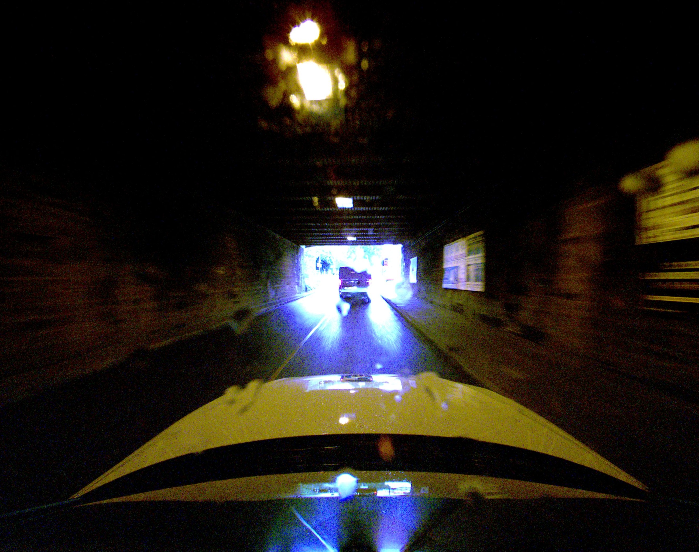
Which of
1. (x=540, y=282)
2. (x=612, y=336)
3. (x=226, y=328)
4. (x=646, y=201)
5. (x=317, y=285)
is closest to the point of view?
(x=646, y=201)

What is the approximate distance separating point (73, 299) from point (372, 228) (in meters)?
12.9

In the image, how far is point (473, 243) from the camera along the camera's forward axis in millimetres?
8306

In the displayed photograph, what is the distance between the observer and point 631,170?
348 cm

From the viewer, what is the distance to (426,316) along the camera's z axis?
9.02 meters

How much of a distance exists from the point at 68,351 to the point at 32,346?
575 mm

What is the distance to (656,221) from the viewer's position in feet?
10.4

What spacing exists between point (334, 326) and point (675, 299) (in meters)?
6.85

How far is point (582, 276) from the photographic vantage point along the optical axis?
4218 mm

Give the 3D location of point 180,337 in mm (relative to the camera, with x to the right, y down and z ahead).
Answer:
(-4214, 1516, 6321)

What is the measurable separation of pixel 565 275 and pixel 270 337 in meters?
6.41

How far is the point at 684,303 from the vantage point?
9.34 ft

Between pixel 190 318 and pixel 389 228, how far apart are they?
11.1 meters

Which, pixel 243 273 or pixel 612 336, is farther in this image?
pixel 243 273

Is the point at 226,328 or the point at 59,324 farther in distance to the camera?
the point at 226,328

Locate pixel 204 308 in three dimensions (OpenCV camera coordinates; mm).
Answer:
(-4813, 1083, 8392)

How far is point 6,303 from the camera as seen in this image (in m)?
3.75

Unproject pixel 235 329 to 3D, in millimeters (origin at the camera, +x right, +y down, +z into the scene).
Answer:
(-3577, 1646, 7869)

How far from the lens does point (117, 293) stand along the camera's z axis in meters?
5.40

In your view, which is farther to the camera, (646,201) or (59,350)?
(59,350)

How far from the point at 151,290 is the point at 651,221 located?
915 cm

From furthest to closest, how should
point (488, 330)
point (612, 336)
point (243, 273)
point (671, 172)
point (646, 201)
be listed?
1. point (243, 273)
2. point (488, 330)
3. point (612, 336)
4. point (646, 201)
5. point (671, 172)

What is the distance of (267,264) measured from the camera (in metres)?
14.3
